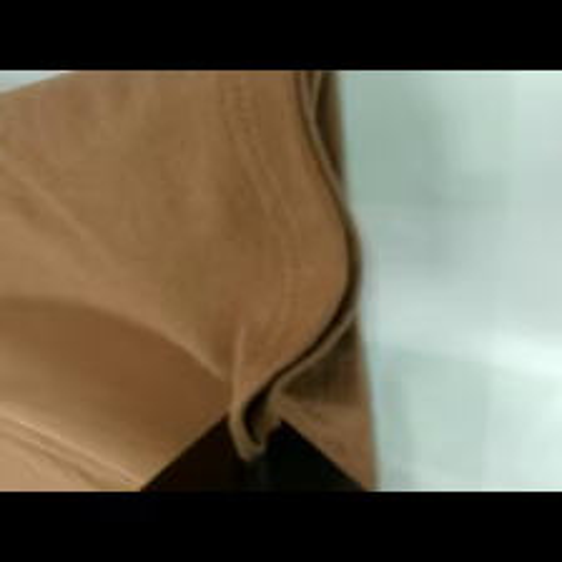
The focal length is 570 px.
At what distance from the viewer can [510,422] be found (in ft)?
0.541

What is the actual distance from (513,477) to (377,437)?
0.042 meters

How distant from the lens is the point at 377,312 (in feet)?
0.567

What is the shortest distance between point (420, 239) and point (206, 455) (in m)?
0.081

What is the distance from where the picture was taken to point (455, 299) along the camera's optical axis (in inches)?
6.16

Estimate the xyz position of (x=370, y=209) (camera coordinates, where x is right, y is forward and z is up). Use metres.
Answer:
(0.035, 0.158, 0.028)

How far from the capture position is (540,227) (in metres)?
0.135

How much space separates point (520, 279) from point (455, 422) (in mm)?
52

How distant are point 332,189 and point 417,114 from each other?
1.19 inches

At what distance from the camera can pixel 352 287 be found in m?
0.172

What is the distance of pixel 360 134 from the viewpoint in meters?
0.150

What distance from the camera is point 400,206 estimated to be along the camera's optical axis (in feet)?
0.502

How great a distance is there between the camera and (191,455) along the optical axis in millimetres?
151

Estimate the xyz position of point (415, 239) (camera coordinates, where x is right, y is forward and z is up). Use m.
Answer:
(0.046, 0.155, 0.020)

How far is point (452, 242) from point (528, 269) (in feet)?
0.062

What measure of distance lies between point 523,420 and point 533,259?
0.049m

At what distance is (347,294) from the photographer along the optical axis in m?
0.173

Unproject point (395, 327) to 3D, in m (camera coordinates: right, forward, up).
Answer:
(0.045, 0.172, -0.005)
